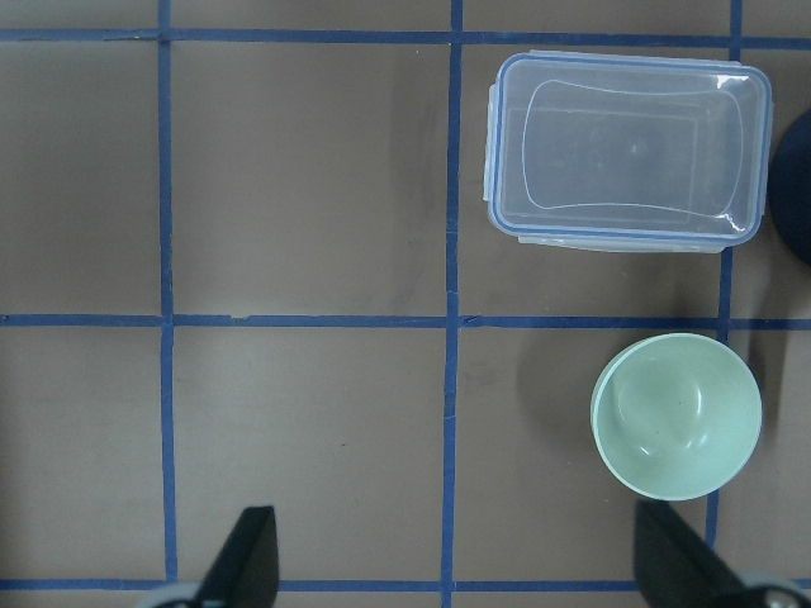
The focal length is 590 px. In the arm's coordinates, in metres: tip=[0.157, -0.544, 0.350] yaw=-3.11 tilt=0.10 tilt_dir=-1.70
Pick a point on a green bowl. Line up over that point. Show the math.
Green bowl: pixel (677, 414)
Where the gripper would land: (417, 365)
Error right in the image ≈ 0.226 m
Error up in the image ≈ -0.048 m
Image right, in the arm's axes = (cos(yaw), sin(yaw)) = (cos(-3.11), sin(-3.11)) = (-1.000, -0.032)
Image up, in the arm's axes = (-sin(yaw), cos(yaw)) = (0.032, -1.000)
Move = error right × image right + error up × image up = 0.226 × (-1.000, -0.032) + (-0.048) × (0.032, -1.000) = (-0.228, 0.041) m
Goal = tip + move = (0.157, -0.544) + (-0.228, 0.041) = (-0.071, -0.503) m
Distance to move = √((-0.228)² + 0.041²) = 0.232 m
Lined up before moving (within 0.02 m)? 0.232 ≥ 0.02, so no
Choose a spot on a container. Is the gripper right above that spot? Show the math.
Container: pixel (617, 152)
Where the gripper would land: (417, 365)
Error right in the image ≈ 0.149 m
Error up in the image ≈ 0.163 m
Image right, in the arm's axes = (cos(yaw), sin(yaw)) = (cos(-3.11), sin(-3.11)) = (-1.000, -0.032)
Image up, in the arm's axes = (-sin(yaw), cos(yaw)) = (0.032, -1.000)
Move = error right × image right + error up × image up = 0.149 × (-1.000, -0.032) + 0.163 × (0.032, -1.000) = (-0.144, -0.168) m
Goal = tip + move = (0.157, -0.544) + (-0.144, -0.168) = (0.013, -0.712) m
Distance to move = √((-0.144)² + (-0.168)²) = 0.221 m
Lined up (within 0.02 m)? 0.221 ≥ 0.02, so no
